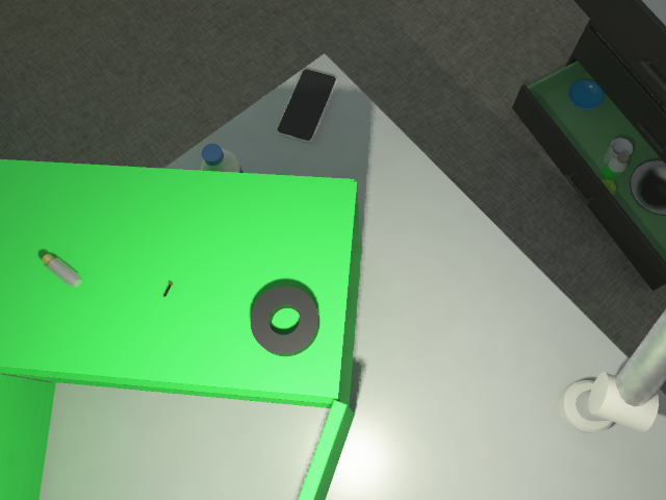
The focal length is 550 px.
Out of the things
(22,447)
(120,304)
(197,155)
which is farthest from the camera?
(197,155)

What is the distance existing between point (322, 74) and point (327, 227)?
0.479m

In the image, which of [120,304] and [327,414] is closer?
[120,304]

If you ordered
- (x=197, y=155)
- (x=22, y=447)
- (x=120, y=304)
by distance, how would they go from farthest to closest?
(x=197, y=155) → (x=22, y=447) → (x=120, y=304)

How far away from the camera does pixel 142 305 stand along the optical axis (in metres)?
0.601

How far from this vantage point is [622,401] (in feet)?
2.105

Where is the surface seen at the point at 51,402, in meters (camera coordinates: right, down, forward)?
(-0.429, 0.232, 0.840)

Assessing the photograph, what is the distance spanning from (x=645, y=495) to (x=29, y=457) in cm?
85.9

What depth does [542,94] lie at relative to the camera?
1926 mm

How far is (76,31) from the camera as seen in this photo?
2175 millimetres

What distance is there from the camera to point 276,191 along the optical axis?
635mm

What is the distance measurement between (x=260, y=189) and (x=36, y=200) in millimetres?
267

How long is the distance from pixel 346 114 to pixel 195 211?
0.435m

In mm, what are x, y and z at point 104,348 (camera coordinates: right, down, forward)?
(-244, 105, 589)

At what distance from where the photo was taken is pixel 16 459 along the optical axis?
2.469 ft

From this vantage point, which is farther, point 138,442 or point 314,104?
point 314,104

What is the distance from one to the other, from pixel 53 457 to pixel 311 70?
0.760 m

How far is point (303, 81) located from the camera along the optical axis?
3.261 ft

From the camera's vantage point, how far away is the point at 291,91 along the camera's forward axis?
0.999 m

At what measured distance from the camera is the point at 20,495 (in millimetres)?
759

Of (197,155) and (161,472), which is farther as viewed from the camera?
(197,155)

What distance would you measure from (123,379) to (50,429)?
22.6 centimetres

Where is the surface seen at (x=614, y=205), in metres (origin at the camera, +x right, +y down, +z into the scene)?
(0.845, -0.133, 1.656)
